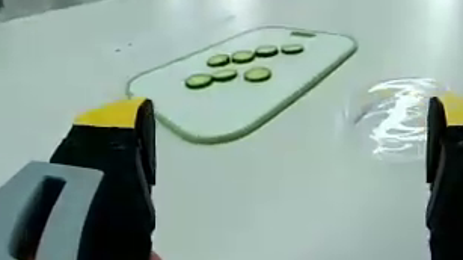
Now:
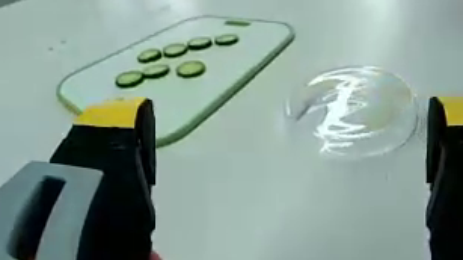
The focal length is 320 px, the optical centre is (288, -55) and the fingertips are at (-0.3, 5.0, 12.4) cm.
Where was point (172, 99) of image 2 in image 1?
[238, 101]
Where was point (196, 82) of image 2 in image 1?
[262, 86]
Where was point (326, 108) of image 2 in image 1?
[385, 114]
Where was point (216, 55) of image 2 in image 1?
[282, 62]
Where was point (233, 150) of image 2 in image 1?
[292, 148]
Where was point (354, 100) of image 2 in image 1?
[411, 109]
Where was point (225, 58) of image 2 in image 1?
[290, 65]
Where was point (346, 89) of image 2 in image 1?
[404, 98]
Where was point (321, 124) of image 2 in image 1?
[378, 128]
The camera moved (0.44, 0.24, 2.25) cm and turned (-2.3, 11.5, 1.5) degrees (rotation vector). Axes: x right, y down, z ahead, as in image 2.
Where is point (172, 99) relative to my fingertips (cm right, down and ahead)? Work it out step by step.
Match in image 1: (238, 101)
Lens distortion: too large to triangulate
Depth by eye: about 26.7 cm
Right of the camera: about -11.1 cm
Down from the camera: about 14.7 cm
From the fingertips = (right, down, depth) - fingertips = (-11.1, 14.7, 26.7) - (-0.3, 5.0, 12.4) = (-10.8, 9.7, 14.3) cm
Between the fingers? no
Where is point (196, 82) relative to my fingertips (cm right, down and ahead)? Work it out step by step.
Match in image 1: (262, 86)
Lens distortion: too large to triangulate
Depth by eye: about 29.9 cm
Right of the camera: about -9.5 cm
Down from the camera: about 14.0 cm
From the fingertips = (right, down, depth) - fingertips = (-9.5, 14.0, 29.9) - (-0.3, 5.0, 12.4) = (-9.2, 9.0, 17.5) cm
Between the fingers? no
